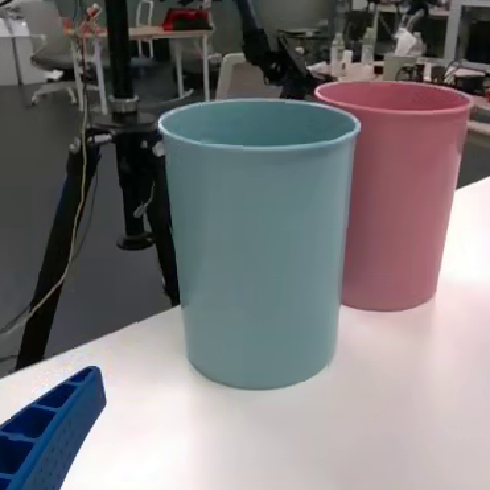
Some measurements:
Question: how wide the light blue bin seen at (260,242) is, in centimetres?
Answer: About 14.2 cm across.

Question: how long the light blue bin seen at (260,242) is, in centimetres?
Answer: Best guess, 26.9 cm.

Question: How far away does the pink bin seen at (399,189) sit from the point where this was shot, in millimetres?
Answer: Depth: 504 mm.

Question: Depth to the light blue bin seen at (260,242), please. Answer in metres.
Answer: Somewhere near 0.386 m.

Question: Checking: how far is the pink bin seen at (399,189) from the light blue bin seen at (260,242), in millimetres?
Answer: Just about 179 mm.

